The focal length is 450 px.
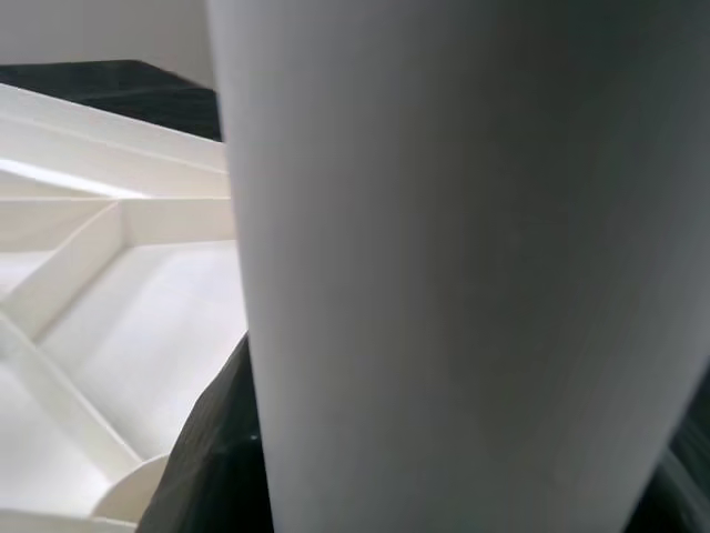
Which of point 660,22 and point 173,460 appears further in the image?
point 173,460

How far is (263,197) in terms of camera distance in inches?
2.03

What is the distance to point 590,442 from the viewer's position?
56mm

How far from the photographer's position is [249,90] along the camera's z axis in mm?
48

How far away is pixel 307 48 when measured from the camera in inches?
1.70

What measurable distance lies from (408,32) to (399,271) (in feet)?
0.075

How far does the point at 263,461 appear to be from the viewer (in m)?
0.061

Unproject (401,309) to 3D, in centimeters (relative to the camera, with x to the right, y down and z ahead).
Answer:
(0.5, 0.5, 5.0)

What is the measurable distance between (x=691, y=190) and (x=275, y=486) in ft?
0.205

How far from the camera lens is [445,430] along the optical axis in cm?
5.4

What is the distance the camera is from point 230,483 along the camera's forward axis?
5.7 cm

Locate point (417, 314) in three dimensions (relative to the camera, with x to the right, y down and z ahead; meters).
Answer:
(0.007, 0.006, 0.049)

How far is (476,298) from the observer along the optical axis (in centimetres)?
4.8

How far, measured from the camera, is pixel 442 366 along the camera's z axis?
0.168 ft

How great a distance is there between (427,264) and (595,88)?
2.3 centimetres

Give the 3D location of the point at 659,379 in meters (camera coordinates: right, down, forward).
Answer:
(0.037, 0.015, 0.055)

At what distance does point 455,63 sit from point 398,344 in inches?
1.17
